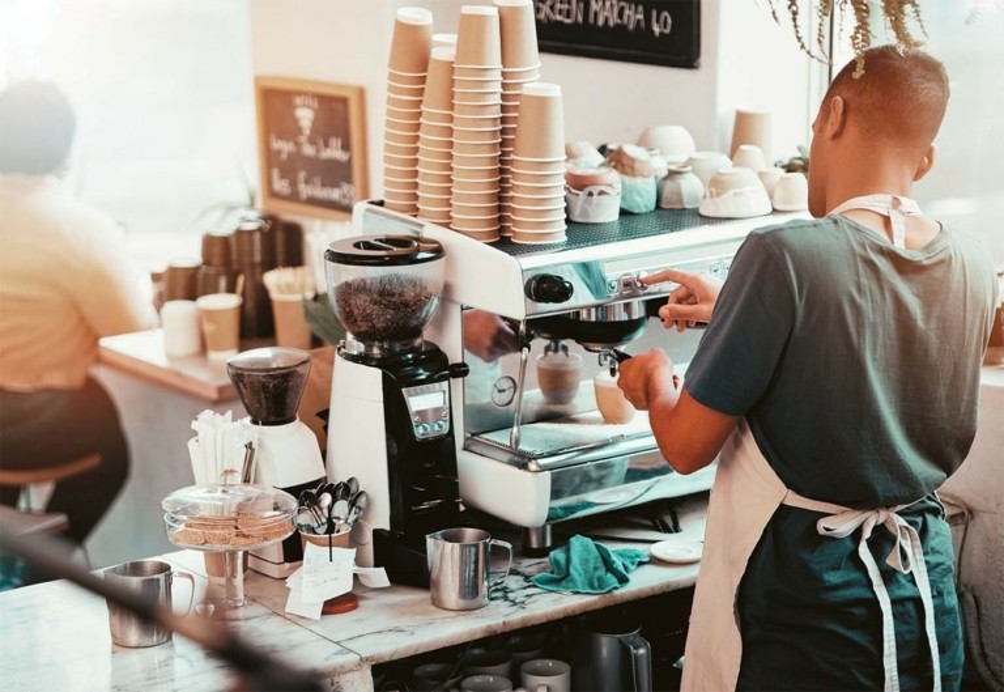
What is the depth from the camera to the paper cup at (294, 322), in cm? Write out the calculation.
Edge pixels: (290, 295), (296, 348)
True span across the view ≈ 17.7 cm
Span in the image = √((296 - 290)² + (348 - 295)²) = 53 px
Focal length ≈ 1350 px
Distance from the camera = focal length · true span / span in the image = 1350 · 17.7 / 53 = 450.8 cm
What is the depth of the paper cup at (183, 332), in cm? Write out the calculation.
Edge pixels: (178, 300), (185, 358)
True span across the view ≈ 19.3 cm
Span in the image = √((185 - 178)² + (358 - 300)²) = 58 px
Distance from the camera = focal length · true span / span in the image = 1350 · 19.3 / 58 = 449.2 cm
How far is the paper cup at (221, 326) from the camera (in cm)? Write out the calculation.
Edge pixels: (218, 293), (218, 360)
True span across the view ≈ 22.0 cm
Span in the image = 360 - 293 = 67 px
Distance from the camera = focal length · true span / span in the image = 1350 · 22.0 / 67 = 443.3 cm
